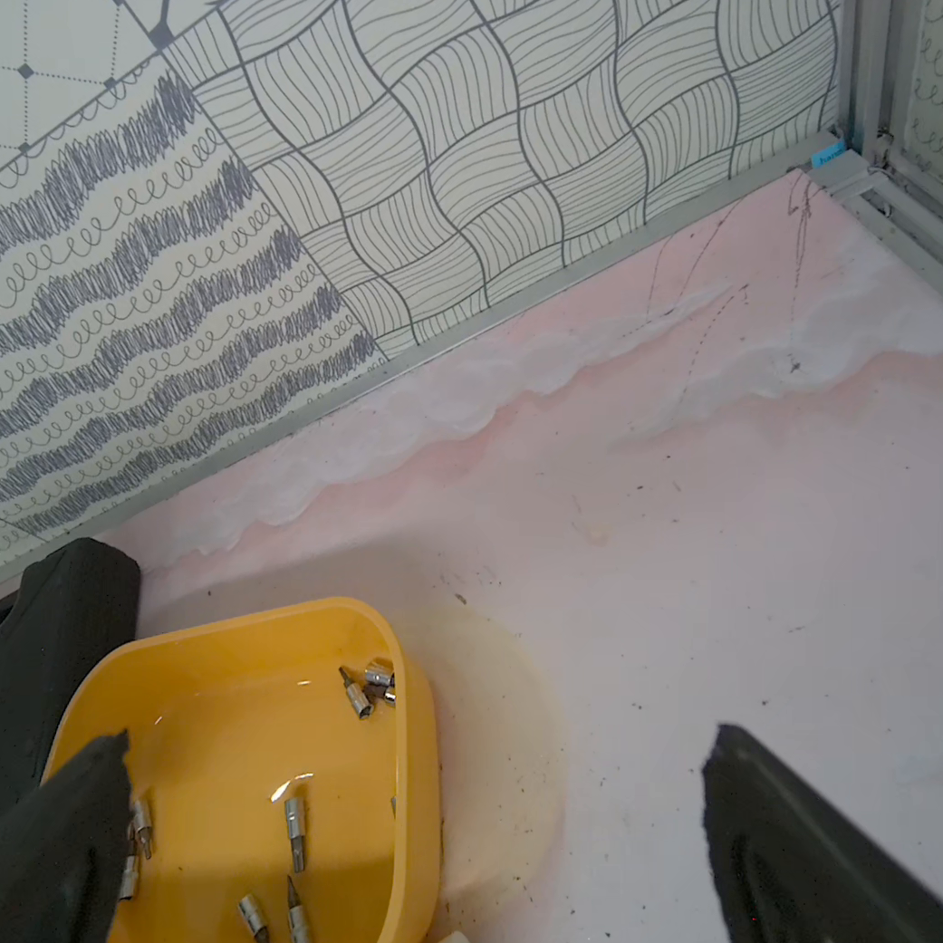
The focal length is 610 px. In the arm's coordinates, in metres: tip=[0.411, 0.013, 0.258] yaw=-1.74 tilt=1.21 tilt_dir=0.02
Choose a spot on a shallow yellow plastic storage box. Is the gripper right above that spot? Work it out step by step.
Shallow yellow plastic storage box: pixel (227, 701)
Spot straight below the gripper: (664, 894)
Error right in the image ≈ -0.253 m
Error up in the image ≈ 0.102 m
Image right, in the arm's axes = (cos(yaw), sin(yaw)) = (cos(-1.74), sin(-1.74)) = (-0.168, -0.986)
Image up, in the arm's axes = (-sin(yaw), cos(yaw)) = (0.986, -0.168)
Move = error right × image right + error up × image up = -0.253 × (-0.168, -0.986) + 0.102 × (0.986, -0.168) = (0.143, 0.232) m
Target = tip + move = (0.411, 0.013) + (0.143, 0.232) = (0.554, 0.245) m
Length of the move = √(0.143² + 0.232²) = 0.273 m
Lined up (within 0.02 m)? 0.273 ≥ 0.02, so no
